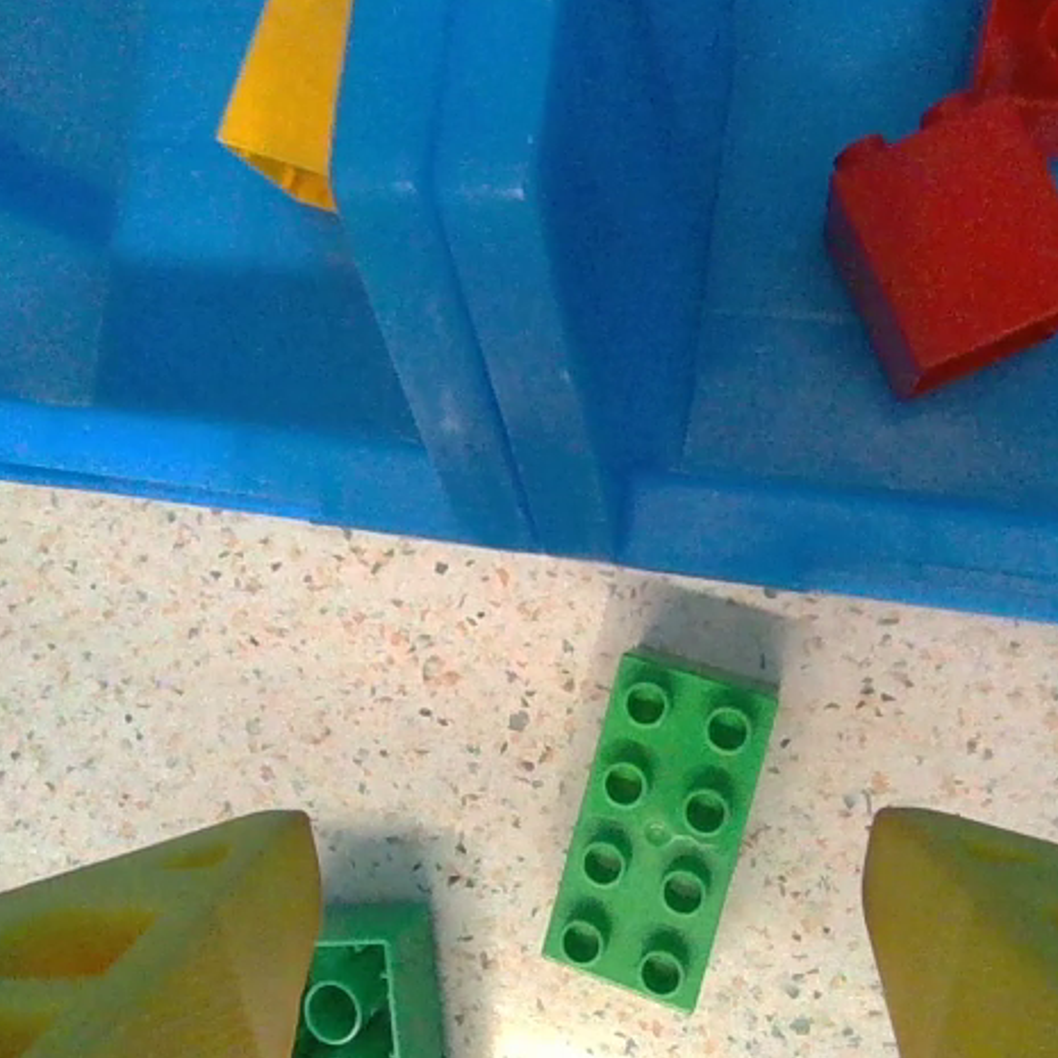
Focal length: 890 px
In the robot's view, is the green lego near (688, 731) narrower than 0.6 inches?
no
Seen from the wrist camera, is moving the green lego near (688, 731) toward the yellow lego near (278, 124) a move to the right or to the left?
left
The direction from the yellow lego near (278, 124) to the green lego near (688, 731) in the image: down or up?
down
